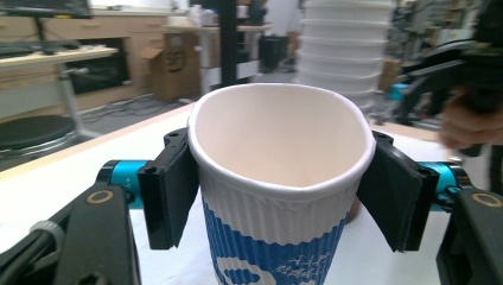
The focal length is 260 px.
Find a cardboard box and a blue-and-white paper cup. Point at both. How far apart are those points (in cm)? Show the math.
Cardboard box: at (173, 59), depth: about 246.1 cm
Blue-and-white paper cup: at (281, 139), depth: about 14.5 cm
Difference across the image: about 109.6 cm
Depth difference = 246.1 - 14.5 = 231.6 cm
Total distance = sqrt(difference across the image^2 + depth difference^2) = sqrt(109.6^2 + 231.6^2) = 256.2 cm
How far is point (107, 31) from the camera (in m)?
2.311
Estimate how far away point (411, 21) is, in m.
2.020
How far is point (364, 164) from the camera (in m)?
0.079
